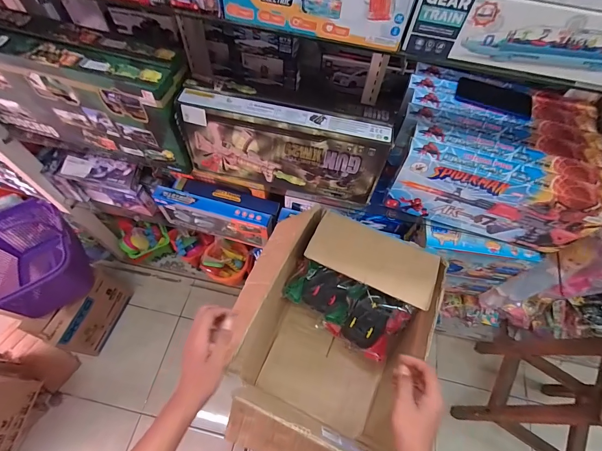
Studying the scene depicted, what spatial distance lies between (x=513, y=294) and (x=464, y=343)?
14.80 inches

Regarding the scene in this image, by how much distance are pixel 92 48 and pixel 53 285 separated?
892 millimetres

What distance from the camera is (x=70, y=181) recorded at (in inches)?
38.92

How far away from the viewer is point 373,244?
690 mm

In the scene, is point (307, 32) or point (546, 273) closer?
point (307, 32)

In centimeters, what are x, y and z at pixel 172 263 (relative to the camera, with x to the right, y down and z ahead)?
(-60.6, 18.1, 150.9)

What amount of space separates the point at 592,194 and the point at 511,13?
412mm

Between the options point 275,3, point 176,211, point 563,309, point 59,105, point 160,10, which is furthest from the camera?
point 563,309

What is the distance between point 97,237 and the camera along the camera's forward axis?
137.9 centimetres

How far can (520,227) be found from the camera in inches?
28.01

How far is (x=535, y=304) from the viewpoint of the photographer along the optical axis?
1.256m

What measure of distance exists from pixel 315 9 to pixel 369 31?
75mm

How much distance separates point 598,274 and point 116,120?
1467 mm

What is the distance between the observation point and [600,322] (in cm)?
130.0

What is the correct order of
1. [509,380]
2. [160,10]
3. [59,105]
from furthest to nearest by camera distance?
[509,380]
[160,10]
[59,105]

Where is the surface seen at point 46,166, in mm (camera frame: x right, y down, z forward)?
(-771, -178, 971)

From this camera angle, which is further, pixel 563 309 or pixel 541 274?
pixel 563 309

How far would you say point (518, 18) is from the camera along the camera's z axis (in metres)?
0.380

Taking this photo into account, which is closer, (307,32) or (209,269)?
(307,32)

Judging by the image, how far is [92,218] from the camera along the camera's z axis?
1330 millimetres

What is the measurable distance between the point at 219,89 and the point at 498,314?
4.503 ft

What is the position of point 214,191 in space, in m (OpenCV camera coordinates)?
(-0.253, -0.100, 0.940)

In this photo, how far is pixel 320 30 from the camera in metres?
0.434
